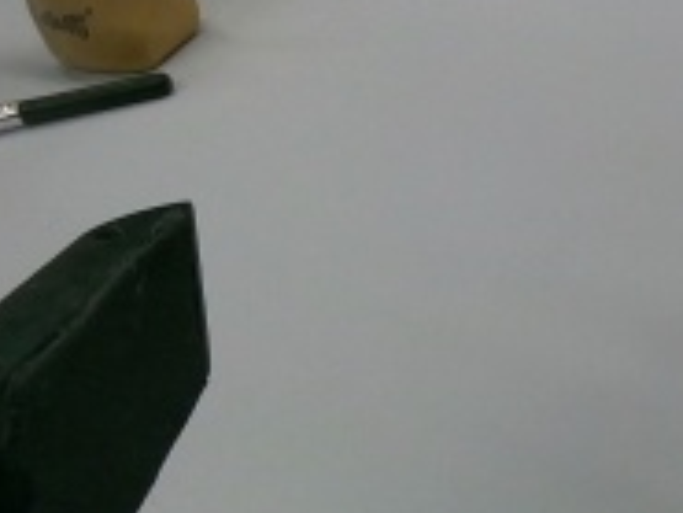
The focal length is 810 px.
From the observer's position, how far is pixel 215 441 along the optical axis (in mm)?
249

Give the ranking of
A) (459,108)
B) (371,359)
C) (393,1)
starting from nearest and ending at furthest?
(371,359)
(459,108)
(393,1)

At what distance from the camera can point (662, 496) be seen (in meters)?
0.197

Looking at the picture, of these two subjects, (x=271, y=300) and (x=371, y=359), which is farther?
(x=271, y=300)

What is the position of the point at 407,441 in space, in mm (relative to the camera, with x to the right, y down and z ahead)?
(20, 51, 230)

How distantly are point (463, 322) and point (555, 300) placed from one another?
0.100 ft

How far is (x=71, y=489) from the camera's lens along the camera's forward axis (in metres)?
0.075

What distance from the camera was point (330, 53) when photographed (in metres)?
0.406

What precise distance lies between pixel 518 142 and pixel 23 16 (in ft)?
1.178

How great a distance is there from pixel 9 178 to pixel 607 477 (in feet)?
0.971

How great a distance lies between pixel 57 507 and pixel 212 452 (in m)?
0.177

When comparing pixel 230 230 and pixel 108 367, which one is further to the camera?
pixel 230 230

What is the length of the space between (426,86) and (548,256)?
0.418 ft

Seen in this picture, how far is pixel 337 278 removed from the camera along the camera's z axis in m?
0.285

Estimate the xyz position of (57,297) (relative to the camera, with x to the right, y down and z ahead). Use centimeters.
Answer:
(-2.5, 0.3, 7.9)

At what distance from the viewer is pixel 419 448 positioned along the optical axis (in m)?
0.227

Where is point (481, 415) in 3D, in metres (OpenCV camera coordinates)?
(0.041, 0.045, 0.229)

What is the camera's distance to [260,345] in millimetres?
272

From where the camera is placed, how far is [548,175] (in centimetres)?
29.7

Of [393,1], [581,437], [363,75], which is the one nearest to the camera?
[581,437]

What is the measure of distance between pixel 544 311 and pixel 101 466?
0.191 m

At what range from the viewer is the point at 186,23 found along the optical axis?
44.0 centimetres

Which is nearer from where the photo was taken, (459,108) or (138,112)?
(459,108)
